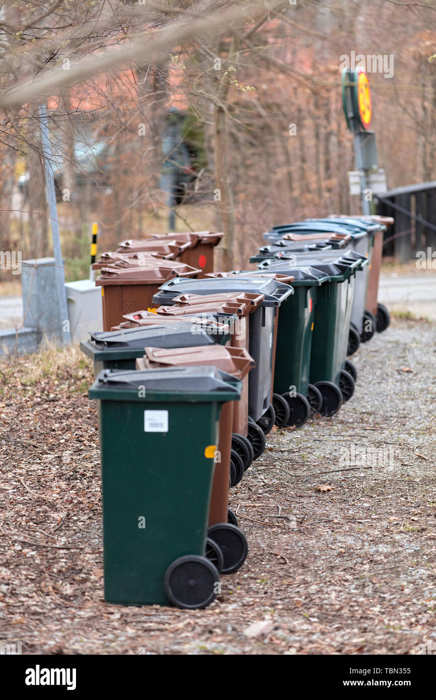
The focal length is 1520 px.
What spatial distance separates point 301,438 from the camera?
12828mm

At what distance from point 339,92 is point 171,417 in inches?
1136

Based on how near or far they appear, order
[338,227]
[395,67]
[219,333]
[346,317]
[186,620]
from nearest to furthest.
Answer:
[186,620]
[219,333]
[346,317]
[338,227]
[395,67]

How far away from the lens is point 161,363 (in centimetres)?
741

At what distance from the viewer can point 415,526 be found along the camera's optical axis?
9219 millimetres

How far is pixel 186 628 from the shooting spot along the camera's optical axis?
22.2 feet

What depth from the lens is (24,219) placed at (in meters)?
38.5

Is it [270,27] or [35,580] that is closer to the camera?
[35,580]

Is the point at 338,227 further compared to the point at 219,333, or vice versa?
the point at 338,227

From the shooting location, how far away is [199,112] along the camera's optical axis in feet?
49.3

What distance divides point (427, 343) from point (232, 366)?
547 inches

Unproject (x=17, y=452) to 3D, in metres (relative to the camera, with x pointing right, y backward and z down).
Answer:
(-1.52, -11.46, 0.78)

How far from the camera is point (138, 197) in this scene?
2083 centimetres

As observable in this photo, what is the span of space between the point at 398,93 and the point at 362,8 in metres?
13.0

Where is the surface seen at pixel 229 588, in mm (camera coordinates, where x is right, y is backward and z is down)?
(60, -7715, 1216)

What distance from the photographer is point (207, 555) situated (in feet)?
24.8

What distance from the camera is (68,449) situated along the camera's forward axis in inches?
465

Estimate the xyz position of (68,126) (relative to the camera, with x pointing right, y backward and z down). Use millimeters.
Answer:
(-1197, -12117, -1789)

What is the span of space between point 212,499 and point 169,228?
1629 inches

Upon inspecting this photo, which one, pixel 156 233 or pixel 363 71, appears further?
pixel 363 71

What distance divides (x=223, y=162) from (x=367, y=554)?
13542 mm

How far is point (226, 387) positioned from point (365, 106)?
17766mm

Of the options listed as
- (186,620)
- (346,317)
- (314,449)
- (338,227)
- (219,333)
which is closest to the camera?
(186,620)
